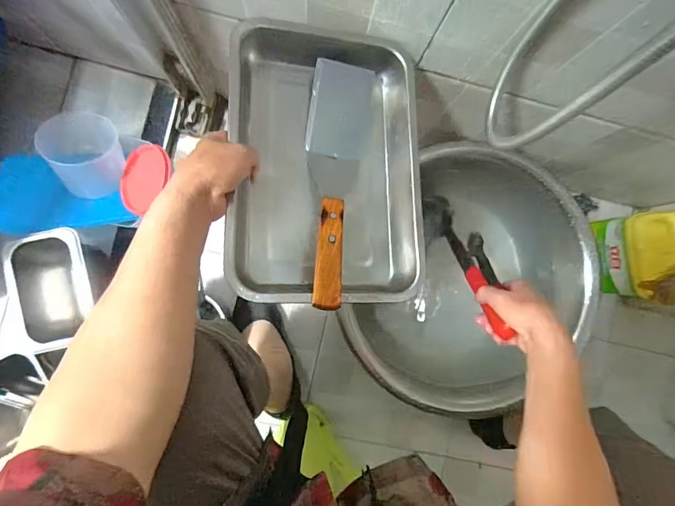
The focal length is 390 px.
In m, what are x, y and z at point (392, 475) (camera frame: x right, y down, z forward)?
(0.065, 0.265, 0.469)

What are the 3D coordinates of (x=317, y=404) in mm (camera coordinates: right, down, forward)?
(-41, 303, 790)

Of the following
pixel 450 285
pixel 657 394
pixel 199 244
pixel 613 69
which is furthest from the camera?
pixel 657 394

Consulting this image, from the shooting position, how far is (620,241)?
0.704 meters

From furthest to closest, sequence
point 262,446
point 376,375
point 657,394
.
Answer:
1. point 657,394
2. point 376,375
3. point 262,446

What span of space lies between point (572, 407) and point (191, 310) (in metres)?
0.366

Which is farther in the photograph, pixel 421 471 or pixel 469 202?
pixel 469 202

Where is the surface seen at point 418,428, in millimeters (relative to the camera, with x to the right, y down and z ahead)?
(167, 365, 817)

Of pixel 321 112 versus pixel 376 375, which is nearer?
pixel 321 112

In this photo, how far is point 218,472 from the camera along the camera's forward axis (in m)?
0.357

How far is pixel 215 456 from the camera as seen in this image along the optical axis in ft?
1.184

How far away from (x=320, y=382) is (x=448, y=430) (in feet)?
0.915

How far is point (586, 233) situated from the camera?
0.691m

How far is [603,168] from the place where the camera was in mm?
708

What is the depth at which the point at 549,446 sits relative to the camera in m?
0.370

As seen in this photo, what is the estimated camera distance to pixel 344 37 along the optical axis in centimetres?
48.0

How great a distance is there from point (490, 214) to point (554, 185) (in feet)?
0.440

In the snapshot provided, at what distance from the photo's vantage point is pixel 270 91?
0.451 m

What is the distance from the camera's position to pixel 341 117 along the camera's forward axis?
0.474m

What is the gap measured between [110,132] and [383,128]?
43.5 cm

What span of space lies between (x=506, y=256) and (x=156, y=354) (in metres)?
0.692

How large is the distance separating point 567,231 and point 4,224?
0.931 metres

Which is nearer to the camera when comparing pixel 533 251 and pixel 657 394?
pixel 533 251
